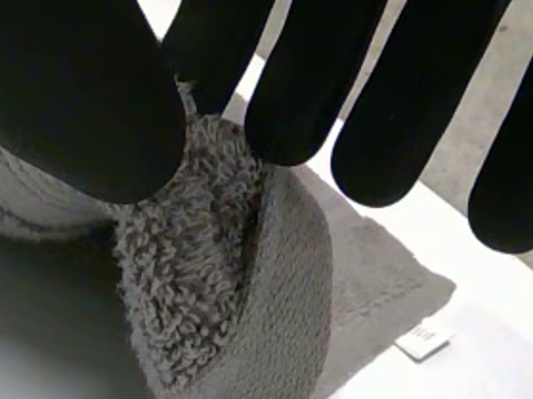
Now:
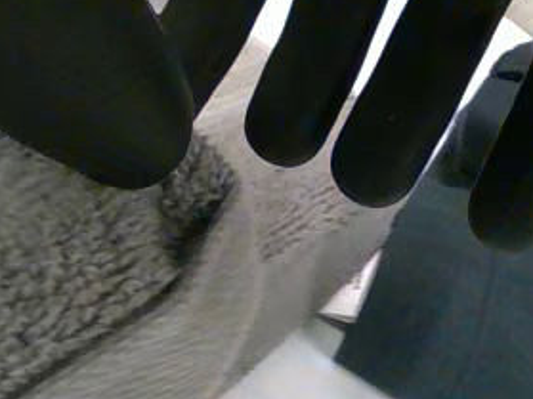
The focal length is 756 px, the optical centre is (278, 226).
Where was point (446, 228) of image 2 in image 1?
out of view
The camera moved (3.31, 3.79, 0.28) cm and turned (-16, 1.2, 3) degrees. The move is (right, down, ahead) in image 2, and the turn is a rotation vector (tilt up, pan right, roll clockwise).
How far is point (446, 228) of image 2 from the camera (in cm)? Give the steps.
Match in image 1: out of view, so can't triangulate
Depth ≈ 22.9 cm
